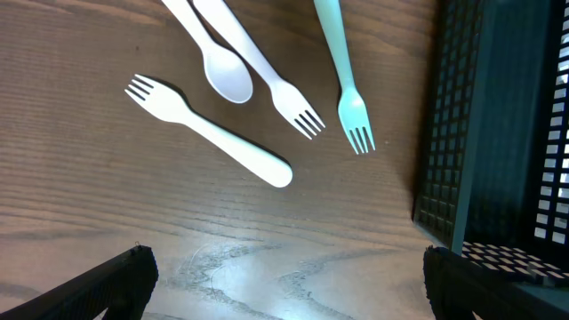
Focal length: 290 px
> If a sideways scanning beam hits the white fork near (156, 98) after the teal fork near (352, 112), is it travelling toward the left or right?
left
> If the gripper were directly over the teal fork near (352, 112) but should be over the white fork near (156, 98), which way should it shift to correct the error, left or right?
left
